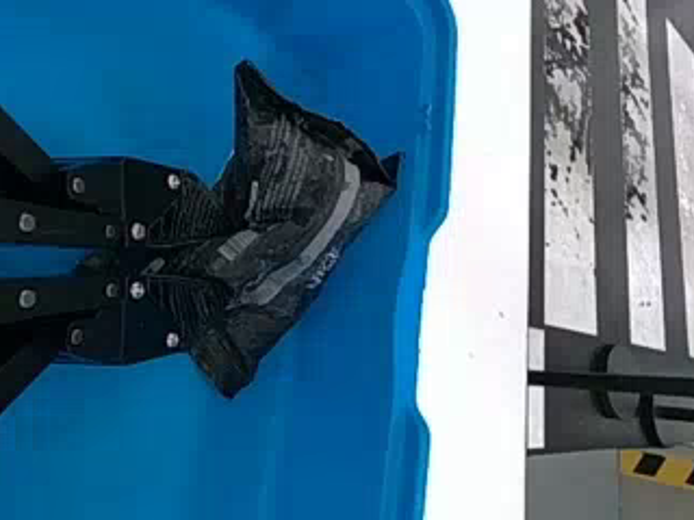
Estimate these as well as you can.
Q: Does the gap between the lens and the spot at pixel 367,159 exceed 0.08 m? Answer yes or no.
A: Yes
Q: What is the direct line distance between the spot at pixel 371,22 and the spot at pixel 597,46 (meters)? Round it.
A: 2.6 m
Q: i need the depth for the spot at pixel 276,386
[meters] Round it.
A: 0.2 m
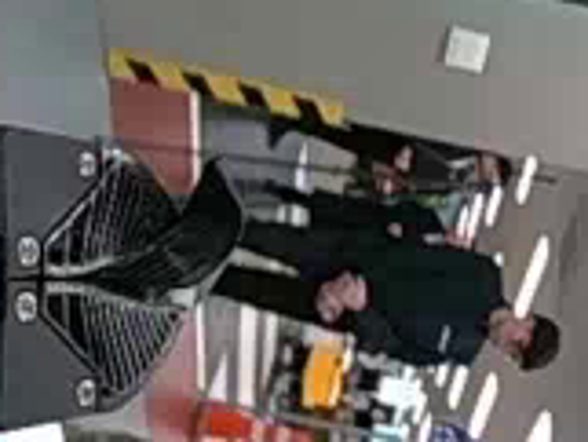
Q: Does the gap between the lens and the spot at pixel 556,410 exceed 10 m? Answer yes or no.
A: No
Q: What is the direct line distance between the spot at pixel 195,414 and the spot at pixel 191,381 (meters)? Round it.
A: 0.4 m
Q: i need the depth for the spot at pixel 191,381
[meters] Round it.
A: 4.8 m
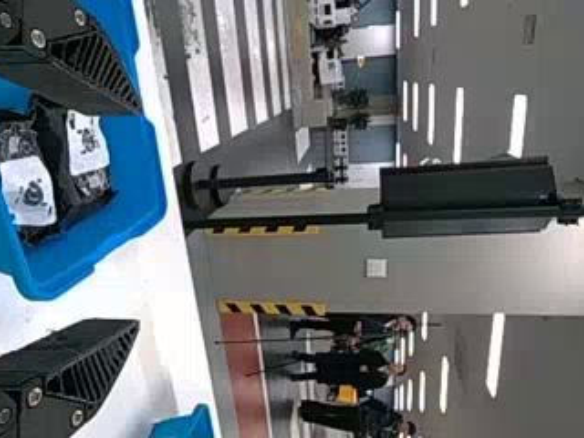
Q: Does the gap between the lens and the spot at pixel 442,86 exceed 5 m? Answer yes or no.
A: Yes
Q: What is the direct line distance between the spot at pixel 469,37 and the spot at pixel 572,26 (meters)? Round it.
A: 2.9 m
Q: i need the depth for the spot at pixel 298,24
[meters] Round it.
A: 7.2 m
